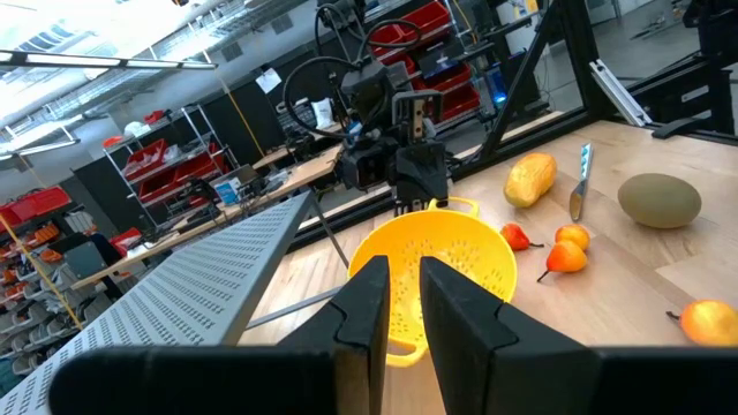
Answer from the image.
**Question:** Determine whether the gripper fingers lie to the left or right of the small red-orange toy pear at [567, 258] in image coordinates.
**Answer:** left

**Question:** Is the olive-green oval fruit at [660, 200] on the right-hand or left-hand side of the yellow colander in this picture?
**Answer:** right

